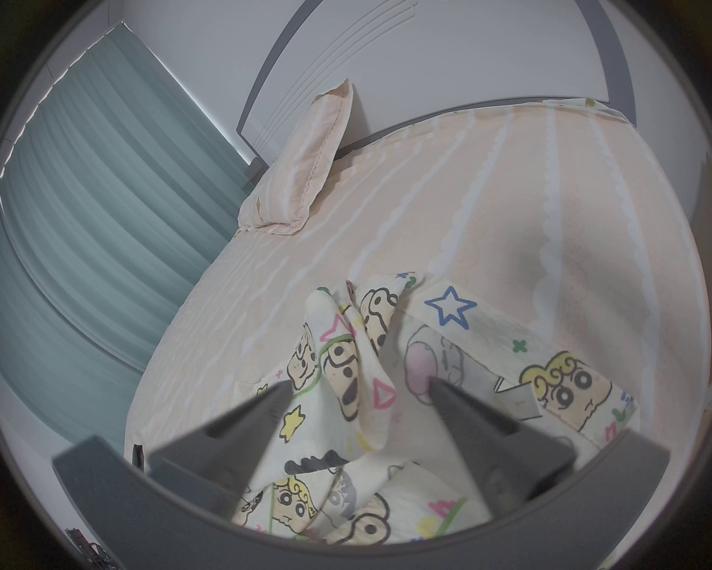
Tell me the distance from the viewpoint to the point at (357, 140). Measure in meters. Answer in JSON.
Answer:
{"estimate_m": 0.516}
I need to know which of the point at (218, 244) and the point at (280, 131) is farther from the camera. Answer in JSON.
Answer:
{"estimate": "point at (218, 244)"}
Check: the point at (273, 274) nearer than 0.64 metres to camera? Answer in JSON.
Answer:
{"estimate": true}
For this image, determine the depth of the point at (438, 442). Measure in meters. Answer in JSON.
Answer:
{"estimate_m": 0.074}
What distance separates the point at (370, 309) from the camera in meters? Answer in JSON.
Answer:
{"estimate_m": 0.110}
